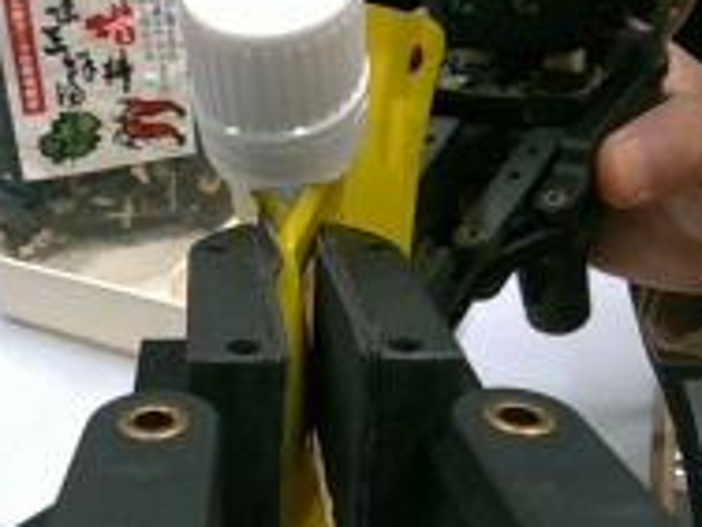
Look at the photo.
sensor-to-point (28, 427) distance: 39 cm
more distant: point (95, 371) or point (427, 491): point (95, 371)
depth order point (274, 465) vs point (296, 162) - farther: point (296, 162)
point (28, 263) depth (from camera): 43 cm
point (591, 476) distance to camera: 7 cm
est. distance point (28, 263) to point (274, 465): 38 cm
